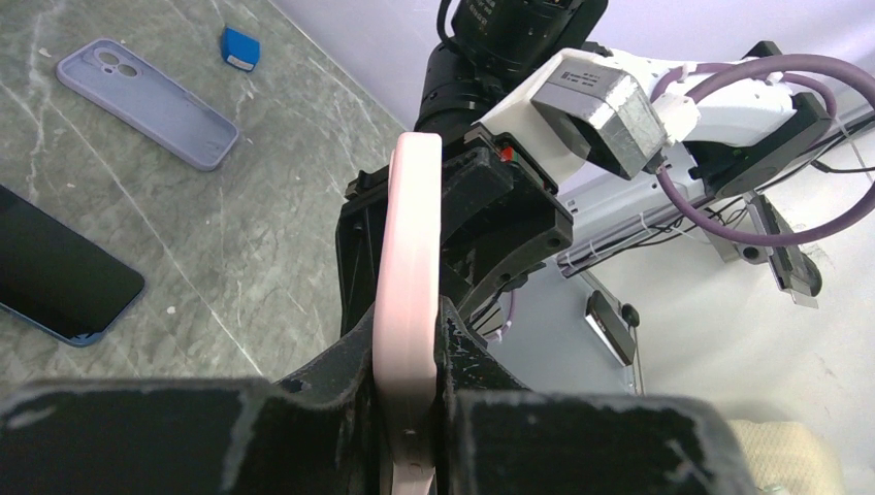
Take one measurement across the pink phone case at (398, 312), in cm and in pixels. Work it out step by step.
True span ~ 1.2 cm
Edge pixels: (375, 312), (438, 314)
Span in pixels = sqrt((438 - 375)**2 + (314 - 312)**2) = 63 px
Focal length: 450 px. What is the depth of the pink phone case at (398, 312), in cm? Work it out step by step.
Depth = focal length * true span / span in pixels = 450 * 1.2 / 63 = 8.6 cm
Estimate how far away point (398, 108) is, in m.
0.788
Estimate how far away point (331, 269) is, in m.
0.513
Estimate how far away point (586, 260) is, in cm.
86.0
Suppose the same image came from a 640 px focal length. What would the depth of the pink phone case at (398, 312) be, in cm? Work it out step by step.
Depth = focal length * true span / span in pixels = 640 * 1.2 / 63 = 12.2 cm
